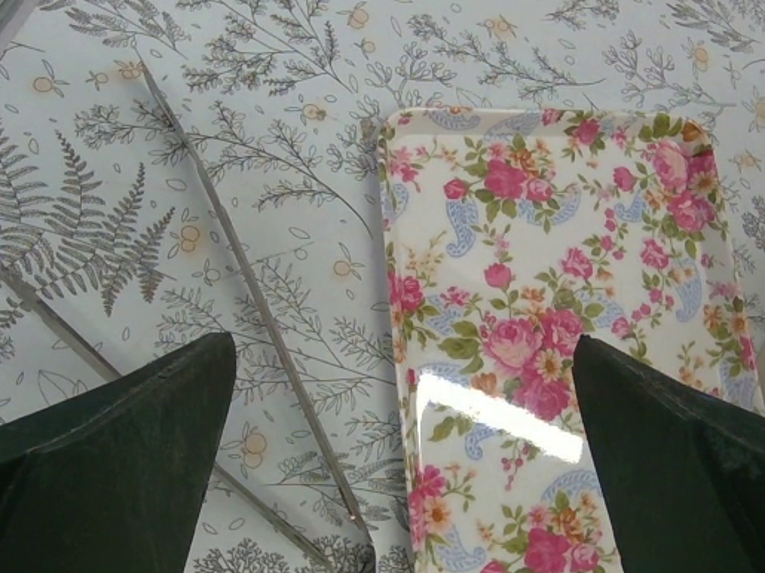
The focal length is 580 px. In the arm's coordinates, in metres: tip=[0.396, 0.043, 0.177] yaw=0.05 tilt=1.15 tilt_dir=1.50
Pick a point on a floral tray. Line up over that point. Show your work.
Floral tray: pixel (542, 229)
Going straight down, the gripper lands at: (330, 390)
Gap right in the picture ≈ 0.117 m
Gap up in the picture ≈ 0.093 m
Picture right, in the arm's axes = (cos(yaw), sin(yaw)) = (cos(0.05), sin(0.05)) = (0.999, 0.050)
Picture up, in the arm's axes = (-sin(yaw), cos(yaw)) = (-0.050, 0.999)
Move = gap right * picture right + gap up * picture up = 0.117 * (0.999, 0.050) + 0.093 * (-0.050, 0.999) = (0.112, 0.099) m
Goal = tip + move = (0.396, 0.043) + (0.112, 0.099) = (0.508, 0.142) m
Distance to move = sqrt(0.112^2 + 0.099^2) = 0.149 m
Lined up already (within 0.02 m)? 0.149 >= 0.02, so no
